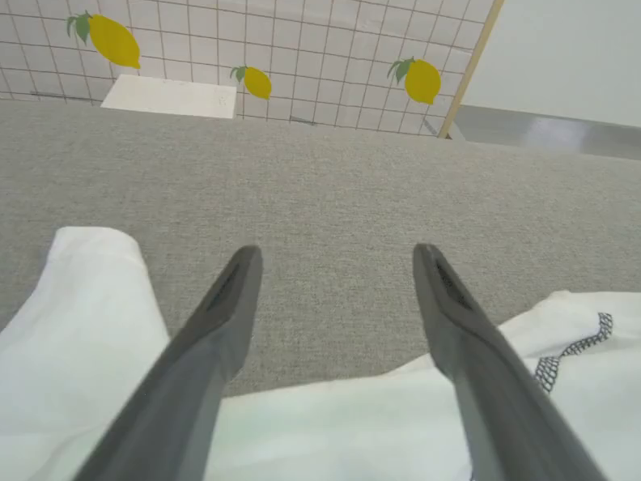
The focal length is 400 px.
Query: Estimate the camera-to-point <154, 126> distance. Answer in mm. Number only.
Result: 289
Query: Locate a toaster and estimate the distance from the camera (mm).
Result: no toaster in view
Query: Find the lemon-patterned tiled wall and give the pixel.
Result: <112, 36>
